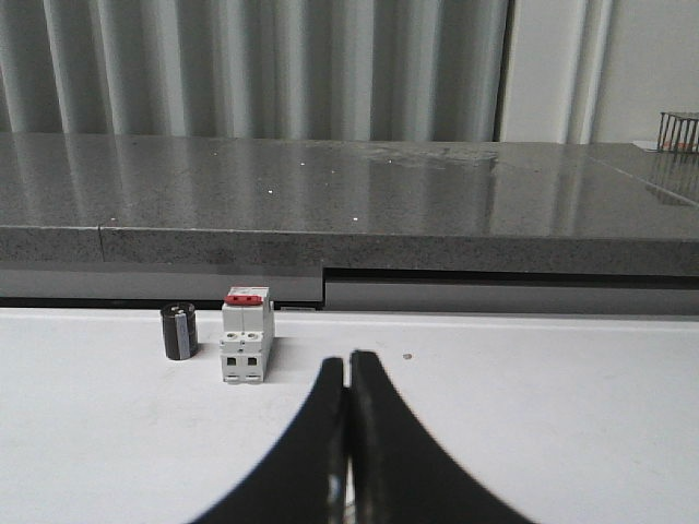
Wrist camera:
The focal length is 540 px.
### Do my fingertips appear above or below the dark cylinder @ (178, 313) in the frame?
Below.

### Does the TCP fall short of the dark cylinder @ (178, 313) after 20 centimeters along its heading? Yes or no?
Yes

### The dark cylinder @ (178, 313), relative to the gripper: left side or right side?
Left.

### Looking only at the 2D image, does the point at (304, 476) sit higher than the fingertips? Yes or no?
No.

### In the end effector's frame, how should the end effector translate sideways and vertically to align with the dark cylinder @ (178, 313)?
Left 15.3 centimeters, down 15.0 centimeters.

